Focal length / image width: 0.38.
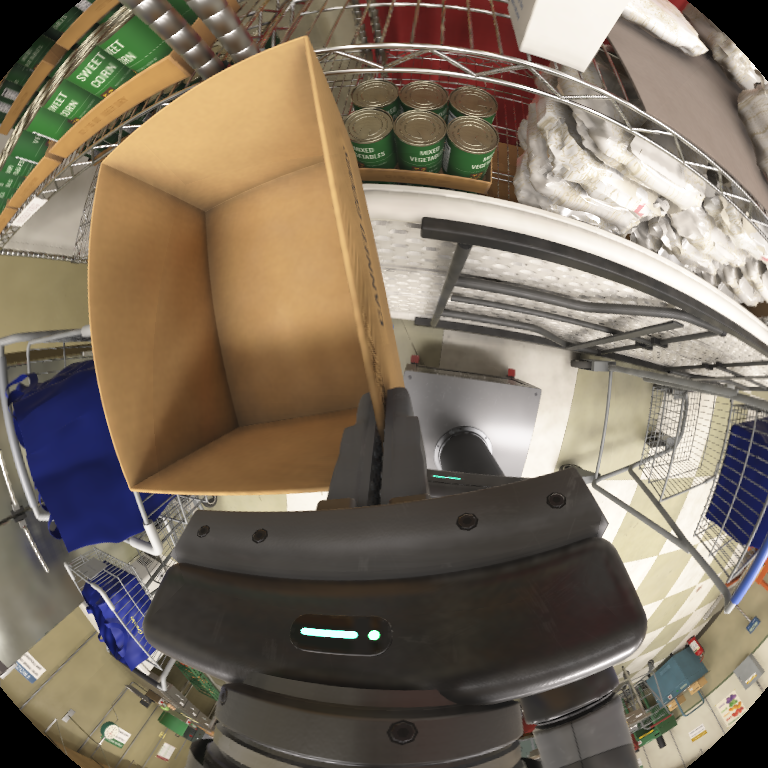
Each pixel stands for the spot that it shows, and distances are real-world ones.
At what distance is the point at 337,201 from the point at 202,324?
0.793 feet

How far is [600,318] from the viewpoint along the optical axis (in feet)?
2.325

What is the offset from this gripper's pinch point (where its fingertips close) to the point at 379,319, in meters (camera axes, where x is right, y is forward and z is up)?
(-0.005, 0.019, 0.050)

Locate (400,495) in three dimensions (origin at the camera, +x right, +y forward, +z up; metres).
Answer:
(0.005, 0.083, -0.033)

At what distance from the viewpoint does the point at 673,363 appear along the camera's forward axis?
0.956 metres

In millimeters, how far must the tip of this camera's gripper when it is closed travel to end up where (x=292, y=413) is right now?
181

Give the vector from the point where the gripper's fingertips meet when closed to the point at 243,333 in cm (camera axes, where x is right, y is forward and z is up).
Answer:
(-15.6, 14.2, 6.7)

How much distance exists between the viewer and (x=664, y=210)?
255mm

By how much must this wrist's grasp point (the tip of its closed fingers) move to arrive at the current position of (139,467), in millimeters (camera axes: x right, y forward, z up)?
(-189, 11, -53)

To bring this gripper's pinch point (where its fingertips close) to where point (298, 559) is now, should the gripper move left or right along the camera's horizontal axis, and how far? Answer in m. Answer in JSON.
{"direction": "left", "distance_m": 0.021}

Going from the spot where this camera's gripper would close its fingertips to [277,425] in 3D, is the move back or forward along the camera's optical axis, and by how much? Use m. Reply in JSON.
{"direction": "forward", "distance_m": 0.130}

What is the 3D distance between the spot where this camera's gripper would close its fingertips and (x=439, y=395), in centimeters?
77.3

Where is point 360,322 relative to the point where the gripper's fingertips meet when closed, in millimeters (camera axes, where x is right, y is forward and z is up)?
(-11, -39, 36)

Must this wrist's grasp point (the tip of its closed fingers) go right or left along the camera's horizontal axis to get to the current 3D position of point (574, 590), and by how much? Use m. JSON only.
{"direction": "right", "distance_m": 0.031}

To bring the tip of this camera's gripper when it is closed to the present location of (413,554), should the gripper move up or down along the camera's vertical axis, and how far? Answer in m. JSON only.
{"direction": "down", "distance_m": 0.023}

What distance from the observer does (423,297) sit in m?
0.891

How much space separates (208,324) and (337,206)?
0.248 metres

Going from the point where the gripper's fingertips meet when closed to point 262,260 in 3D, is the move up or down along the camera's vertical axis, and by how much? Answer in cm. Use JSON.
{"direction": "up", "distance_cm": 14.5}

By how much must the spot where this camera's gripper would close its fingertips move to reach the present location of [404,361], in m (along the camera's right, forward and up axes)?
(0.082, 1.047, 0.103)

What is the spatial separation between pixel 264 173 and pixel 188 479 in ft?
1.006
